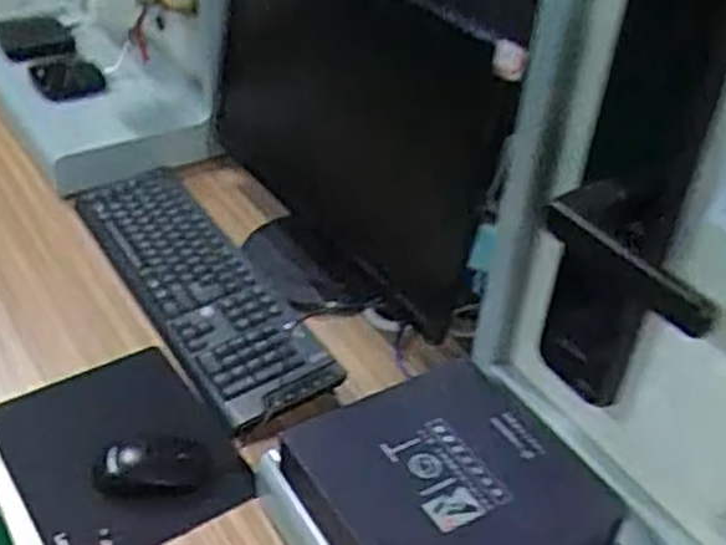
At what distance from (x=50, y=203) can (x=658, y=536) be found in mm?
836

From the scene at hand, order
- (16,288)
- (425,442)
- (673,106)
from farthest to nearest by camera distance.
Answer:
(16,288) > (425,442) > (673,106)

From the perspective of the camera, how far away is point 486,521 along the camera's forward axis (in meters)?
0.668

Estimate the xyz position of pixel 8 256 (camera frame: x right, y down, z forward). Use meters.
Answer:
(-0.452, -0.020, 1.074)

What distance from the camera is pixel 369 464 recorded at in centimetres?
71.1

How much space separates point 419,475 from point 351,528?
0.079m

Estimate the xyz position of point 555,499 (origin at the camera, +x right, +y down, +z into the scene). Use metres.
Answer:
(0.147, 0.174, 0.670)

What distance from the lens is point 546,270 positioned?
73.0cm

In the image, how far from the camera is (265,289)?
3.322 feet

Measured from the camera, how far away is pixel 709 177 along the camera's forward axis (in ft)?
1.951

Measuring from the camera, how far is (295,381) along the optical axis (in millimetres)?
898

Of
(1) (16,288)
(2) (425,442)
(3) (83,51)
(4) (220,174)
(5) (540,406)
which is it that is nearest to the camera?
(2) (425,442)

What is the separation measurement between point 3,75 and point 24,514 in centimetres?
82.1

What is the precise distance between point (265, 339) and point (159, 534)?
0.817ft

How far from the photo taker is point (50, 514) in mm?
759

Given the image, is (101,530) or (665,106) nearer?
(665,106)

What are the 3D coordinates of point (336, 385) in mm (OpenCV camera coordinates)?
(-28, 118, 905)

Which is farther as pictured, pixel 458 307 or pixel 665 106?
pixel 458 307

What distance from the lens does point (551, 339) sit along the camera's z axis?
0.759 metres

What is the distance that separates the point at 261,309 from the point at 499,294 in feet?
0.914

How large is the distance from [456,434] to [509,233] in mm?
203

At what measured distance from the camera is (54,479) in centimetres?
80.2

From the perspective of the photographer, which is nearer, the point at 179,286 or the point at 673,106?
the point at 673,106
